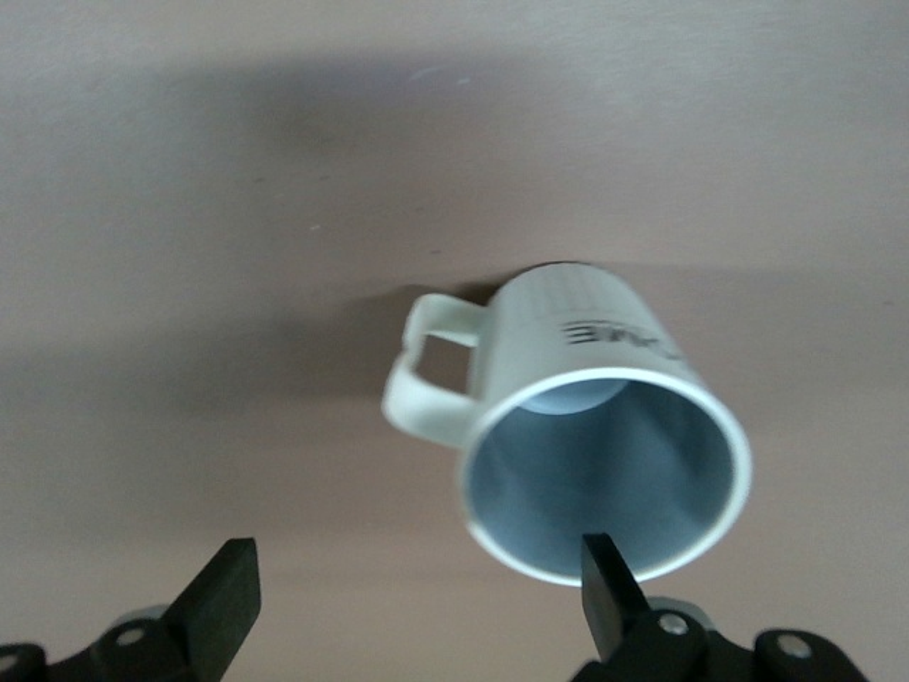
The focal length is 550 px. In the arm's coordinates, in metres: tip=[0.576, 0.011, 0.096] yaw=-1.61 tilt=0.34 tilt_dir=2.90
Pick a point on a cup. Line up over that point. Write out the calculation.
Cup: at (585, 426)
Spot straight below the gripper: (448, 372)
Gap right in the image ≈ 0.063 m
Gap up in the image ≈ -0.018 m
Image right, in the arm's axes = (cos(yaw), sin(yaw)) = (cos(-1.61), sin(-1.61)) = (-0.039, -0.999)
Image up, in the arm's axes = (-sin(yaw), cos(yaw)) = (0.999, -0.039)
Move = gap right × image right + gap up × image up = 0.063 × (-0.039, -0.999) + (-0.018) × (0.999, -0.039) = (-0.020, -0.062) m
New position = tip + move = (0.576, 0.011) + (-0.020, -0.062) = (0.556, -0.051) m
Length of the move = √((-0.020)² + (-0.062)²) = 0.065 m
Lined up to begin with (within 0.02 m)? 0.065 ≥ 0.02, so no
